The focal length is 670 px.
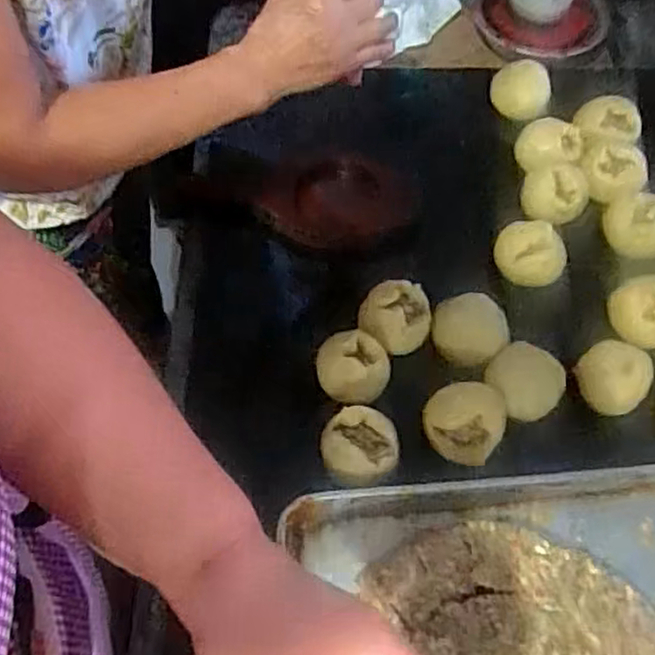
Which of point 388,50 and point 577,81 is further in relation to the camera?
point 577,81

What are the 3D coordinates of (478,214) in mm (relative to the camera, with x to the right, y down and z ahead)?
(174, -131, 772)

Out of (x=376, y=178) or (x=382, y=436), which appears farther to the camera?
(x=376, y=178)

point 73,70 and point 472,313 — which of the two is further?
point 472,313

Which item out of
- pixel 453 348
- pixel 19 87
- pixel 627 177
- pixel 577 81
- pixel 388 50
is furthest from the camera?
pixel 577 81

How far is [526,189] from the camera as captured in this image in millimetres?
778

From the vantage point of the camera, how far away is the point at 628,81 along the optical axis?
3.150 feet

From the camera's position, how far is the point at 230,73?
0.546 meters

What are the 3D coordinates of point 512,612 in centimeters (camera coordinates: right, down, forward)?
(15.3, 23.6, 55.8)

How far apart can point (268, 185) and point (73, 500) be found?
0.570m

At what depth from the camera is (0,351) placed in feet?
1.004

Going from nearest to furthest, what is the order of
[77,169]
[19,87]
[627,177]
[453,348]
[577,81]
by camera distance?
[19,87] → [77,169] → [453,348] → [627,177] → [577,81]

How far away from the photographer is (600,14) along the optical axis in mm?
916

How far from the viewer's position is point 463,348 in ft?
2.280

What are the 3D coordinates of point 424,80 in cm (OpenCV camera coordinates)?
(13.6, -34.7, 93.9)

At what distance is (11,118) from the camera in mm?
468

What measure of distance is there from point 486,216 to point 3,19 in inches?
20.53

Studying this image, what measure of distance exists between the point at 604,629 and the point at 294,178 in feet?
1.897

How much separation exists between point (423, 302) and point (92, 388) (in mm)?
459

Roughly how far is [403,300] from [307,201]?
186 millimetres

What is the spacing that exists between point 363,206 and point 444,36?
1.210 feet

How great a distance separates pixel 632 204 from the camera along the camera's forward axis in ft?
2.523

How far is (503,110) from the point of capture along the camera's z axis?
2.874 feet
